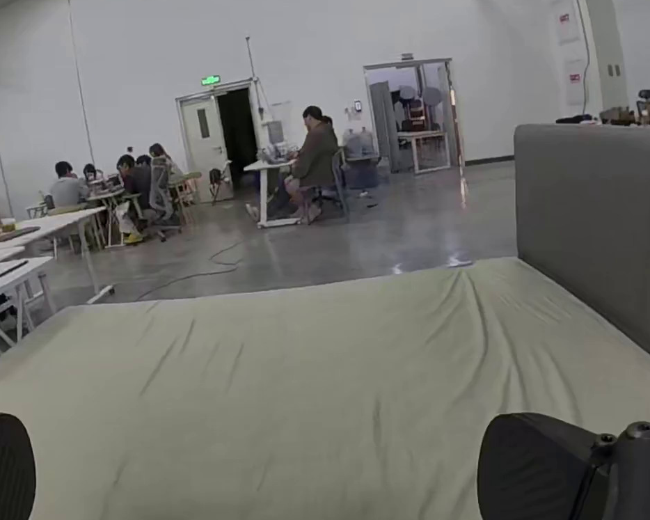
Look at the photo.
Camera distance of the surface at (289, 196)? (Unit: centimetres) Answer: 470.0 cm
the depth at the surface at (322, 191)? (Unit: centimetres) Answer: 509.1 cm
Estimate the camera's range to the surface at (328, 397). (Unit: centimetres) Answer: 87.7 cm
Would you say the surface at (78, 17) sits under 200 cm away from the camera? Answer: No
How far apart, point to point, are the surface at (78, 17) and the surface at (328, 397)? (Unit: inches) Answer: 333.0 in
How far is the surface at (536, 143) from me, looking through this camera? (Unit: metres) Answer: 1.208 m
